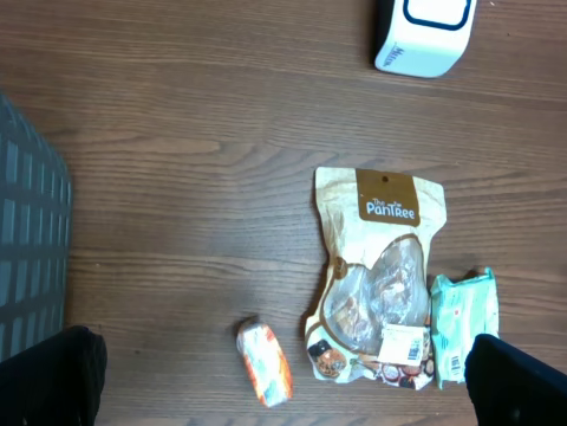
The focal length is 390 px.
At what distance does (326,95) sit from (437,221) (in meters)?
0.19

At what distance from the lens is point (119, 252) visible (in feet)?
1.27

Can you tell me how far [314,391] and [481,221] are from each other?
0.896 feet

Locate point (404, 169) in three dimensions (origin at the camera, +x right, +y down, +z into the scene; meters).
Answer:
(0.140, -0.050, 0.446)

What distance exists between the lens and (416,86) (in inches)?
18.09

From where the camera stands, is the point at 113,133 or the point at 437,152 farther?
the point at 437,152

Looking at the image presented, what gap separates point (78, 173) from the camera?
15.38 inches

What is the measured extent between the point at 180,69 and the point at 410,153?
0.910ft

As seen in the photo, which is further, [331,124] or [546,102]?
[546,102]

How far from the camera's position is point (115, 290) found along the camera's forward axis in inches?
15.12

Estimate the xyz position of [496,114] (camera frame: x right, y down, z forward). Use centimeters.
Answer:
(26.4, -12.2, 47.2)

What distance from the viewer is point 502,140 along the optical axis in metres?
0.47

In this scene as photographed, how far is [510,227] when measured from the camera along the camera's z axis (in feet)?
1.50

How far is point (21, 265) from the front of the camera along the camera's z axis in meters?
0.25

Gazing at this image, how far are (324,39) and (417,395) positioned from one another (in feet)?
1.37

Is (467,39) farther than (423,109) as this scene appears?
No

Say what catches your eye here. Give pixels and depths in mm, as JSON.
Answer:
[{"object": "white scanner", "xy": [423, 37], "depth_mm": 398}]

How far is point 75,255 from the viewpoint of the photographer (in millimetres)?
382
